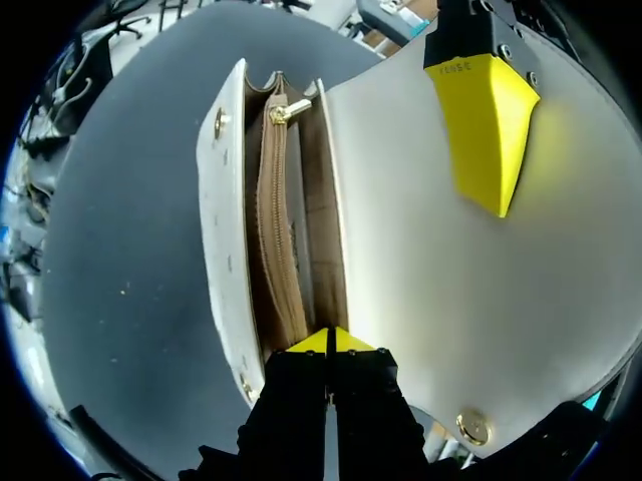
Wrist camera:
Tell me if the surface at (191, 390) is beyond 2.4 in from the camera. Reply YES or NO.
YES.
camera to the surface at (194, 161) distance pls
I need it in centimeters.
Approximately 16.8 cm.
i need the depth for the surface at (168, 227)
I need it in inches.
Approximately 6.0 in.
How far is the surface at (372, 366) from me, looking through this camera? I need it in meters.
Approximately 0.072 m.
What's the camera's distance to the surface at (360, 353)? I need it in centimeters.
Approximately 8.0 cm.
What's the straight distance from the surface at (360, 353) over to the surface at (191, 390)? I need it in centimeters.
Approximately 18.5 cm.
